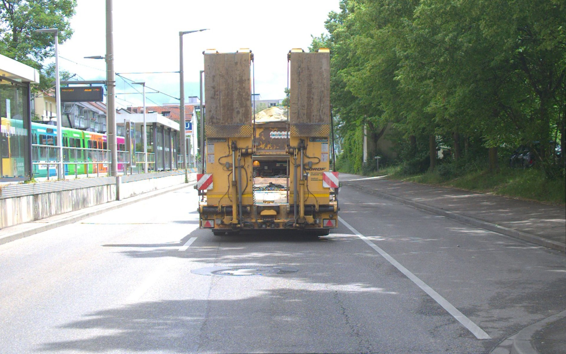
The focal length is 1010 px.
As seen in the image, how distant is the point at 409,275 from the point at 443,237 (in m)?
6.51

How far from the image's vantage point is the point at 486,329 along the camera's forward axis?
912 centimetres

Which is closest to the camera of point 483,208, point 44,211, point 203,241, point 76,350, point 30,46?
point 76,350

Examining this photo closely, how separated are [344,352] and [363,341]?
613 mm

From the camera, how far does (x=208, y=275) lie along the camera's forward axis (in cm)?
1346

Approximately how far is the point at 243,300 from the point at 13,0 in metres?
62.1

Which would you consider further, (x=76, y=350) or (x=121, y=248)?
(x=121, y=248)

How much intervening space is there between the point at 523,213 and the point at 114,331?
17.7 meters

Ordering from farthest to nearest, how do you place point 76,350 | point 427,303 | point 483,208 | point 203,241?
1. point 483,208
2. point 203,241
3. point 427,303
4. point 76,350

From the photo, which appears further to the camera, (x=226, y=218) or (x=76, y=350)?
(x=226, y=218)

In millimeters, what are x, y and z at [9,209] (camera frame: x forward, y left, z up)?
(20098, 5412, -700)

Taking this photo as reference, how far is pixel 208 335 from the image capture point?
9.06 m

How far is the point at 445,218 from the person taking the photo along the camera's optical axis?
86.0 ft

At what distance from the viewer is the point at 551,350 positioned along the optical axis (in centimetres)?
763

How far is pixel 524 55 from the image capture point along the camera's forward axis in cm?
2825

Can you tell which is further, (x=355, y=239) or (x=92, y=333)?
(x=355, y=239)

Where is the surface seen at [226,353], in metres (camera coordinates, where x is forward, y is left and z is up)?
(8.18, 0.44, -1.45)

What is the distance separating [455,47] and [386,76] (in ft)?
50.8

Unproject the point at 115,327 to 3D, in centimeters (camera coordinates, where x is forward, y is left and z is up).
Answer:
(938, 154, -142)

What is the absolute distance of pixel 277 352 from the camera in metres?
8.17

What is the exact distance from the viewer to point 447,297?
11.3 m

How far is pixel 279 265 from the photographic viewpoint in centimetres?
1481

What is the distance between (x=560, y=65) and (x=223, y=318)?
21976mm
